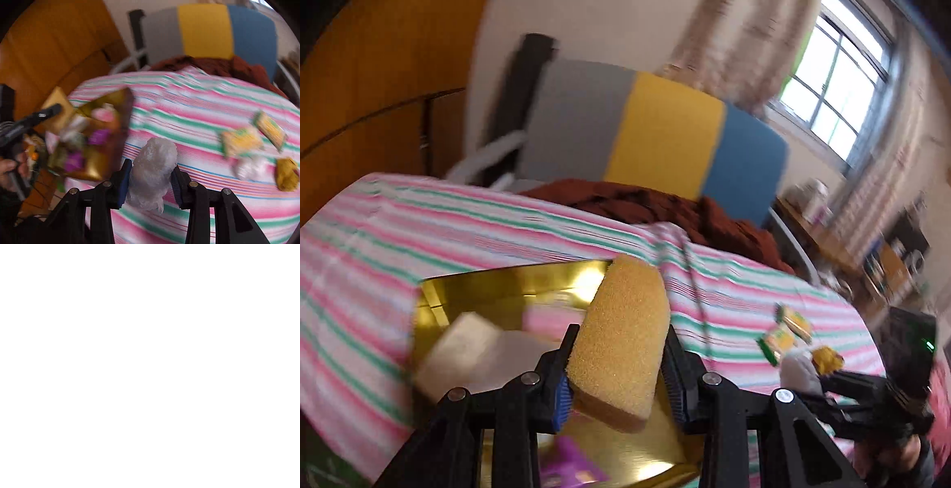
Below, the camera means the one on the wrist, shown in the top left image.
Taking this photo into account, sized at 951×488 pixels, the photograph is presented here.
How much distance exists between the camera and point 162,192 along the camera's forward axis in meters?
0.11

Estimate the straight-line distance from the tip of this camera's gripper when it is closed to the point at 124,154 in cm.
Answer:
13.0

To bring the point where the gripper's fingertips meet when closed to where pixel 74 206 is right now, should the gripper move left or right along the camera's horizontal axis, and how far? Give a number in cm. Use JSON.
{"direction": "left", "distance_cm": 4.7}

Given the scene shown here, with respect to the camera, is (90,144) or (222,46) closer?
(90,144)

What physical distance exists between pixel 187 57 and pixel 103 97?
489 mm

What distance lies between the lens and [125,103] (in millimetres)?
273

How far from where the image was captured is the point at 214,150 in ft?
0.64

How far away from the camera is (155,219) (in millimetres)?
151

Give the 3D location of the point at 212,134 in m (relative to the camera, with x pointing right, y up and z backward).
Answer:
(0.132, -0.006, -0.216)

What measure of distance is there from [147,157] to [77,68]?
1.21 metres

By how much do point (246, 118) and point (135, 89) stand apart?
1.222 feet

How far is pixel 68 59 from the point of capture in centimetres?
73.3

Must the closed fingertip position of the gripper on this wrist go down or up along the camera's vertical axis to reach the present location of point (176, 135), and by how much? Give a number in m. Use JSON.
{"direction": "up", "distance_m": 0.027}

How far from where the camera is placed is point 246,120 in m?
0.20

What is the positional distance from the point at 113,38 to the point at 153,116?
4.660ft

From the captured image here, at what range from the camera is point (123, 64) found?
2.541 feet

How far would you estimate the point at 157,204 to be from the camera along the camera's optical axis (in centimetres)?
11.1

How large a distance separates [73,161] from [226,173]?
0.34 metres

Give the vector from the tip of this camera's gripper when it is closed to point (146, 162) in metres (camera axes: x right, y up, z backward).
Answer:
(-0.003, 0.008, 0.026)

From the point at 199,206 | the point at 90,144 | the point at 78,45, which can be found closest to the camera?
the point at 199,206

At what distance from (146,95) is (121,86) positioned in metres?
0.18

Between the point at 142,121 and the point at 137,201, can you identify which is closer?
the point at 137,201

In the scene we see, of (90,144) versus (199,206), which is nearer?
(199,206)

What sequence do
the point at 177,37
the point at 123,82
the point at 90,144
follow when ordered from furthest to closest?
the point at 177,37 > the point at 123,82 > the point at 90,144

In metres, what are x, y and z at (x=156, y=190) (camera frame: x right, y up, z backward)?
(0.007, -0.060, -0.107)

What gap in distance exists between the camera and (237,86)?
26.5cm

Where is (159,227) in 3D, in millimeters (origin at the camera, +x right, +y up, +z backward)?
(17, -160, -142)
